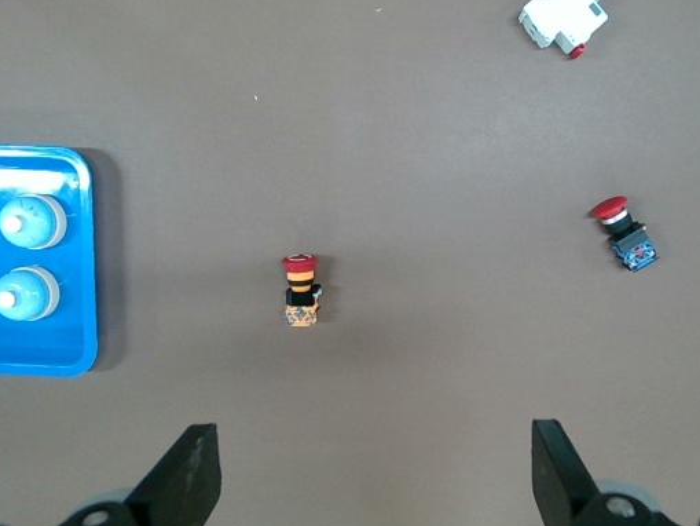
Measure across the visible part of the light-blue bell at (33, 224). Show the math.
Physical span ≈ 5.8 cm
Endpoints: (33, 196), (33, 248)
Span in the image = 248 − 196 = 52 px
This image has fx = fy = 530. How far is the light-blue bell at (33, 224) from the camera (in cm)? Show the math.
Depth = focal length × physical span ÷ span in the image = 530 × 5.8 ÷ 52 = 59.1 cm
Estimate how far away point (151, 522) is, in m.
0.112
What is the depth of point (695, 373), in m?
0.610
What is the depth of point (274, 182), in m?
0.606
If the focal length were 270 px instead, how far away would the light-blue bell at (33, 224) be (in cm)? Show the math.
Depth = focal length × physical span ÷ span in the image = 270 × 5.8 ÷ 52 = 30.1 cm
